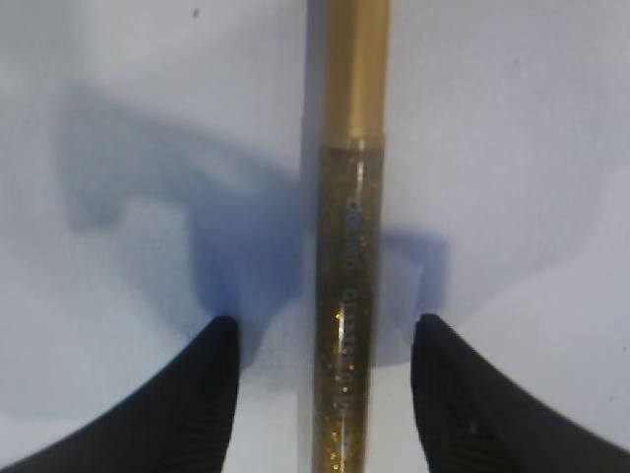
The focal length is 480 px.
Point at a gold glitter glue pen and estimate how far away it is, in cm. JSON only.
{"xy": [352, 140], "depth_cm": 9.4}
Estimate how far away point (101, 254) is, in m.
0.106
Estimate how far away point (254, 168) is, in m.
0.104
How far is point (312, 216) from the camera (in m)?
0.109
